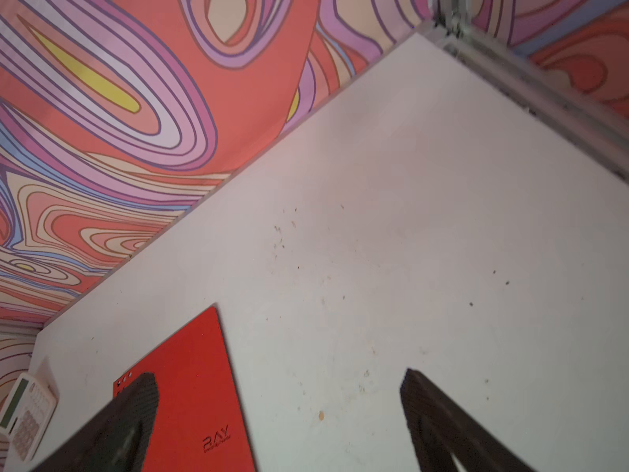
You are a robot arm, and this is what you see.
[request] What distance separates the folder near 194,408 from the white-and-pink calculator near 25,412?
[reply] ~51.0 centimeters
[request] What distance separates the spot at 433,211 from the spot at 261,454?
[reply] ~31.3 centimeters
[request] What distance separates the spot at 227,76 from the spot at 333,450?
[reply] ~47.1 centimeters
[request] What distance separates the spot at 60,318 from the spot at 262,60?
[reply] ~79.0 centimeters
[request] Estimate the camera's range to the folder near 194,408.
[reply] ~34.4 centimeters
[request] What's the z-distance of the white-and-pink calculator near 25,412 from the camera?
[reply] ~49.1 centimeters
